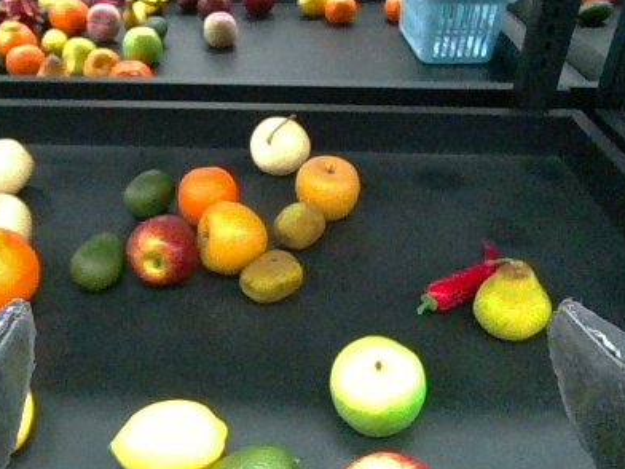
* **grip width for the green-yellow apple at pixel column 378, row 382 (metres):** 0.083
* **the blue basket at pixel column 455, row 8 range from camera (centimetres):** 130.6
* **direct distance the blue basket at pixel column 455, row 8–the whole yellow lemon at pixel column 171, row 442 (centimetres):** 110.6
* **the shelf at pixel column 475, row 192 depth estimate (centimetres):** 91.0
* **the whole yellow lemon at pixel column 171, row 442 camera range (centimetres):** 50.2
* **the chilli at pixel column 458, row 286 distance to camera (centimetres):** 69.6
